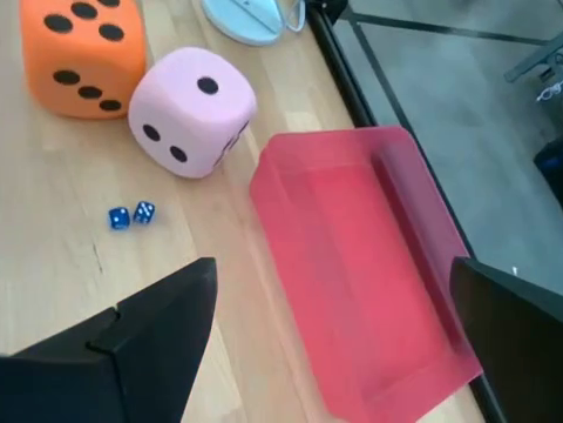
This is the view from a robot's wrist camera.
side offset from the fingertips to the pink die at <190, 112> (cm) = 9.3 to the left
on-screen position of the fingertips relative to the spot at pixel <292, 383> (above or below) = above
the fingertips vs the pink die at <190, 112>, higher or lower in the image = lower
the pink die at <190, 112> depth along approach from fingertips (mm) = 188
